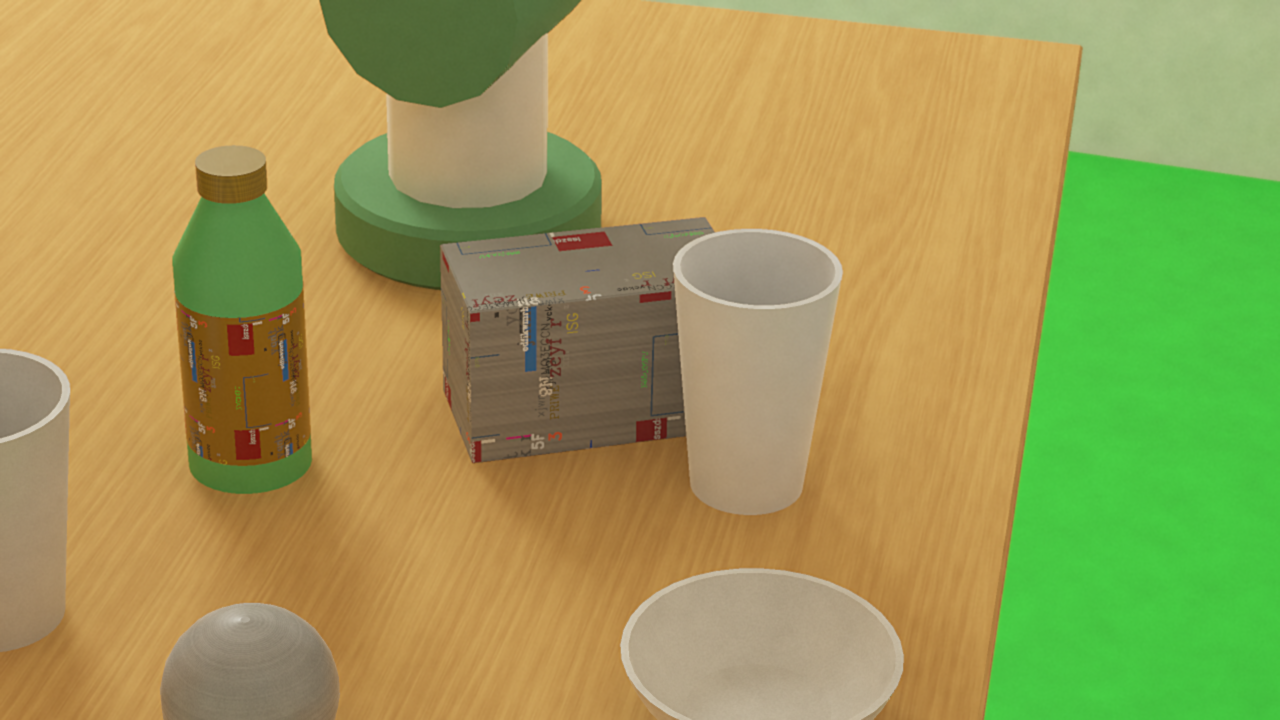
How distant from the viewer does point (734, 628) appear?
39.84 inches

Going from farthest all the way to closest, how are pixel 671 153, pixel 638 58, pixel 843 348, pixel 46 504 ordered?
pixel 638 58 > pixel 671 153 > pixel 843 348 > pixel 46 504

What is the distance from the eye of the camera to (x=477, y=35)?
47.55 inches

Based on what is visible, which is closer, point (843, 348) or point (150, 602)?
point (150, 602)

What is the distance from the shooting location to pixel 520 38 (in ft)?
3.975

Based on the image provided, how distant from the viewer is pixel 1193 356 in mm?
3006

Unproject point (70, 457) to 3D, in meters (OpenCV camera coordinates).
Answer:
(-0.259, 0.044, 1.135)

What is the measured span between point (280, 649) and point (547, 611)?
158 mm

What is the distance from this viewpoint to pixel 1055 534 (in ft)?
8.760

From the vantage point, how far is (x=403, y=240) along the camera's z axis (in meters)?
1.267

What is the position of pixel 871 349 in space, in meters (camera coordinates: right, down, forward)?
(0.115, -0.005, 1.237)

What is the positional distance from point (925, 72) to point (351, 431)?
52.8 cm

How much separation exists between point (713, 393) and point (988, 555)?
5.49 inches

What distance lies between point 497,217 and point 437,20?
0.375ft

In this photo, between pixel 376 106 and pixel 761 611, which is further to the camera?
pixel 376 106

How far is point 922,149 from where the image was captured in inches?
56.60

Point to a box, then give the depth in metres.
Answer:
[564, 338], 1.117 metres

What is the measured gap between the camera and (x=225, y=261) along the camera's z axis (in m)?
1.059
